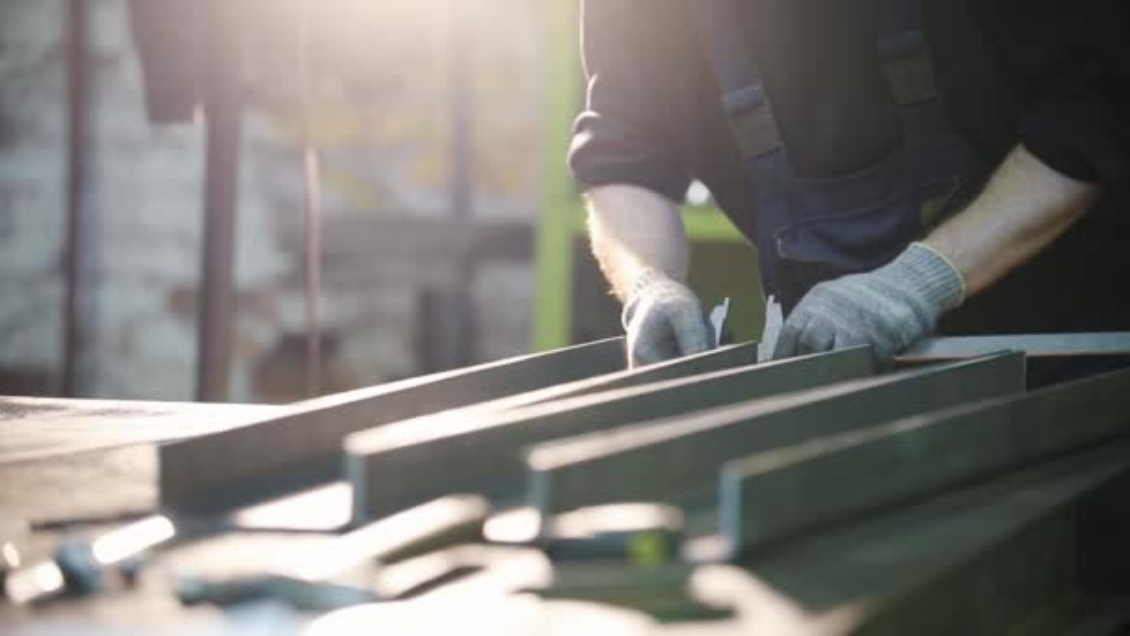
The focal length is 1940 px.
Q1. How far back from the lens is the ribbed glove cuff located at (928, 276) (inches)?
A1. 74.9in

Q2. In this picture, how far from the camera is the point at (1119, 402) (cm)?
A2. 156.8cm

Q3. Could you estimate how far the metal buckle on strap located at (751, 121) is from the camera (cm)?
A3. 209.9cm

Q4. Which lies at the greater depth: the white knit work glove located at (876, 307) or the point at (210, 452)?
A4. the white knit work glove located at (876, 307)

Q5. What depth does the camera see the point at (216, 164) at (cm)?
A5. 265.5cm

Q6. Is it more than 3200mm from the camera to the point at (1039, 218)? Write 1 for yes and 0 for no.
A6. 0

